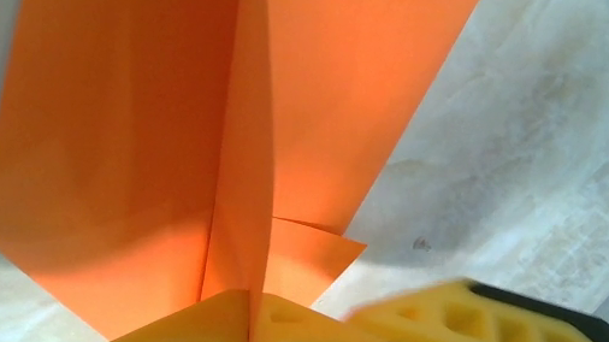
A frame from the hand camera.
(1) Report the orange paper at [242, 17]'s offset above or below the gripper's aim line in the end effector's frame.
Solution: 5.5cm up
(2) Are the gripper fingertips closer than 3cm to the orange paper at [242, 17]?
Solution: no
